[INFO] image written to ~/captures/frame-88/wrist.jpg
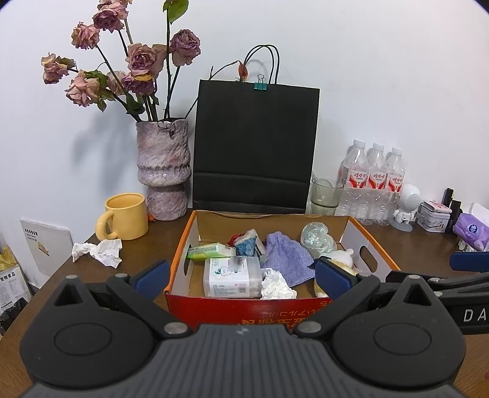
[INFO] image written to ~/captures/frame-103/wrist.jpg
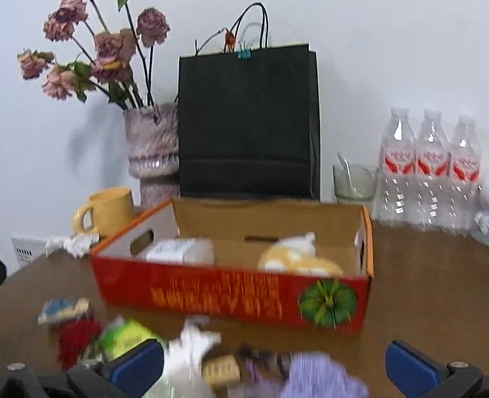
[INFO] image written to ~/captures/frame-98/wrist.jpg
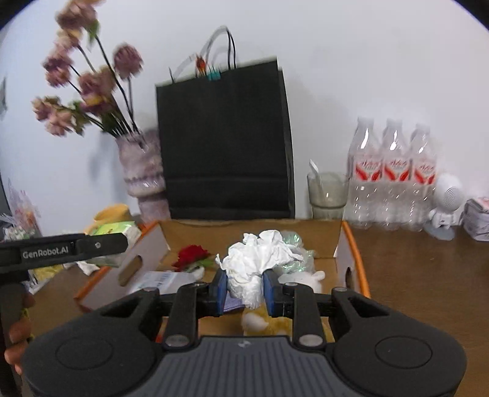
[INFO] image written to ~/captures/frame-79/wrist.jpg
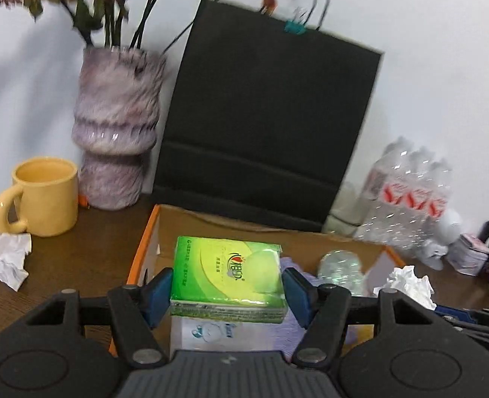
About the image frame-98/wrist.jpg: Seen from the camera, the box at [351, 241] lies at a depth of 27.0 cm.
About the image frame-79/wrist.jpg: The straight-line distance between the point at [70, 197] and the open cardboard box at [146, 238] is 15.3 cm.
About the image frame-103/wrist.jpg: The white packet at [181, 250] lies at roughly 43.9 cm from the camera.
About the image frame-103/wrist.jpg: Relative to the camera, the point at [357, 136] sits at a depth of 62.9 cm.
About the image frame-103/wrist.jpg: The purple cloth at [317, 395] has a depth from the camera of 21.2 cm.
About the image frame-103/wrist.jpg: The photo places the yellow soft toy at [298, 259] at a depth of 37.0 cm.
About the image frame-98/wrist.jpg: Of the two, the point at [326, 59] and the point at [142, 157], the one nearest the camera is the point at [326, 59].
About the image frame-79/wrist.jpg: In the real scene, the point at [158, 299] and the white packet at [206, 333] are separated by 11.5 cm, point to point.
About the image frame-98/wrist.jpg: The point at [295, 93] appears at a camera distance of 40.3 cm.
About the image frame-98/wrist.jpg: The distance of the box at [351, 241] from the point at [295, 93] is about 31.6 cm.
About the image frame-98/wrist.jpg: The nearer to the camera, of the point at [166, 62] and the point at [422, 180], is the point at [422, 180].
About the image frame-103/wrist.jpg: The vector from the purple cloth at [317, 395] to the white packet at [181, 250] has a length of 27.4 cm.
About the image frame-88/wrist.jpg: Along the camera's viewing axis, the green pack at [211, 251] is 34.0 cm out.
